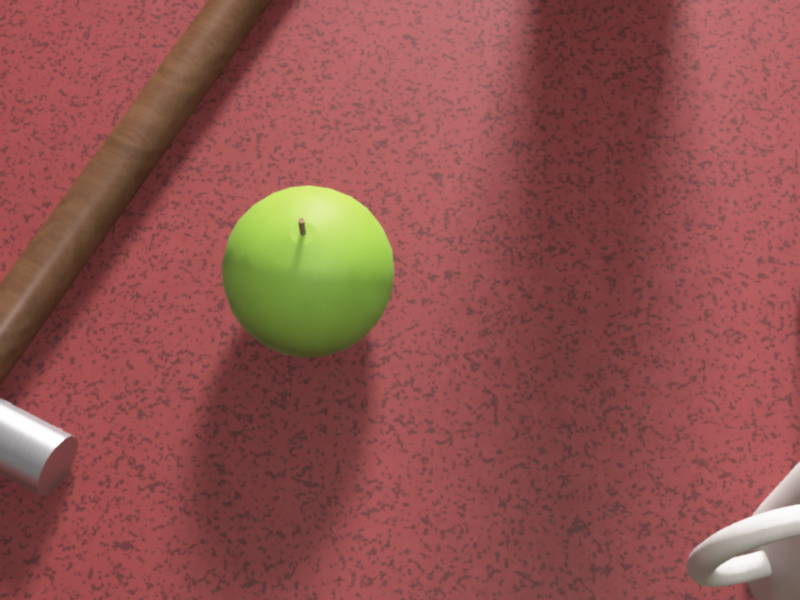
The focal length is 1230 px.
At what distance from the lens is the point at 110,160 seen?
0.546 metres

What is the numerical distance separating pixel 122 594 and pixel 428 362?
15.8cm

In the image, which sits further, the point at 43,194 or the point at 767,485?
the point at 43,194

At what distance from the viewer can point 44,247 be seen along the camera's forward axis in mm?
527

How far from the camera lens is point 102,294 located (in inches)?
21.46

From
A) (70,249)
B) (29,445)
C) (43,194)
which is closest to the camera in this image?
(29,445)

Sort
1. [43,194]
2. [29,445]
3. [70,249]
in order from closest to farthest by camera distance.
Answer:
[29,445] < [70,249] < [43,194]

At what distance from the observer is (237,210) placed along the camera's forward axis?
56.4 centimetres

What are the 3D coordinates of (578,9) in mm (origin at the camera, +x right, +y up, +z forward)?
(90, 146, 615)

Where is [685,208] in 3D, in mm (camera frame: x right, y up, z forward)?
(131, 42, 565)

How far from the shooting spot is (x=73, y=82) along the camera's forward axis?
596 mm

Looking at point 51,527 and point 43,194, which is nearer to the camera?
point 51,527

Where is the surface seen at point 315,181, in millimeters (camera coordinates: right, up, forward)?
(-39, 55, 571)

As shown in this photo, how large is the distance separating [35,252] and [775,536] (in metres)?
0.321

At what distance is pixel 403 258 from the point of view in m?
0.553

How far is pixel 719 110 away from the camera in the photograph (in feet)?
1.931

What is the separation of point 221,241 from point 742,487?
251 millimetres

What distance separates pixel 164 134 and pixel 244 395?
12.9cm

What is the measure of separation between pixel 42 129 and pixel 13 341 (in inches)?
4.78

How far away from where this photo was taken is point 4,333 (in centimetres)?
51.1

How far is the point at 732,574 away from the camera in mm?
459

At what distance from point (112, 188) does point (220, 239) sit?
0.173 ft
